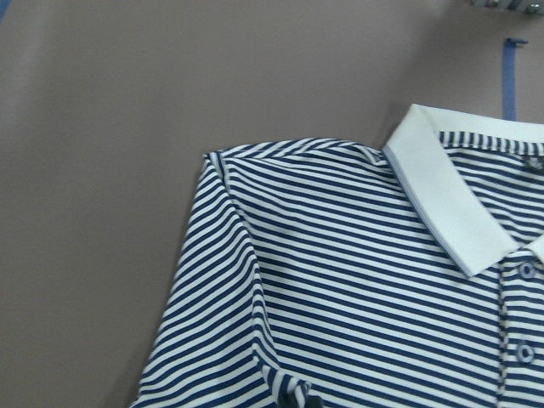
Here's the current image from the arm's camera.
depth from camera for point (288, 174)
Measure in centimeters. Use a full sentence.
Point (288, 174) is at a depth of 26.6 cm.
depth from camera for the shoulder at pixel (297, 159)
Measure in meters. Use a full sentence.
From the lens, the shoulder at pixel (297, 159) is about 0.270 m away.
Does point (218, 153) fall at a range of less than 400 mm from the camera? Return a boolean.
True
